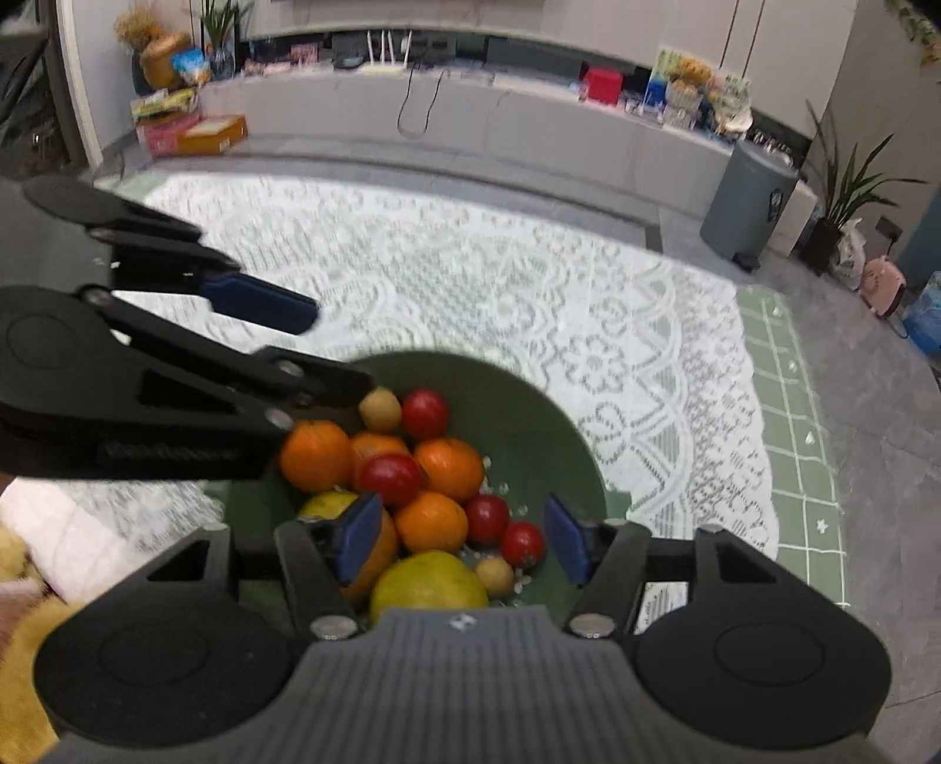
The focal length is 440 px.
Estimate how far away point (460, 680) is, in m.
0.046
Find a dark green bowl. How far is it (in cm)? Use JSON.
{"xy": [530, 412], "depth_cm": 25.8}
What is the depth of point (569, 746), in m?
0.035
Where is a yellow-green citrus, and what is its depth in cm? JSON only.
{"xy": [430, 579], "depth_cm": 20.5}
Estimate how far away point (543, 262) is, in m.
0.461
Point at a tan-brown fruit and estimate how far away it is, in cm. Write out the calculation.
Location: (381, 410)
Edges: (363, 422), (399, 402)
Apparent size = √((399 - 363)² + (422 - 402)²) = 41 px
Physical size ≈ 2.5 cm
Distance from the camera = focal length × physical size / apparent size = 440 × 2.5 / 41 = 26.8 cm
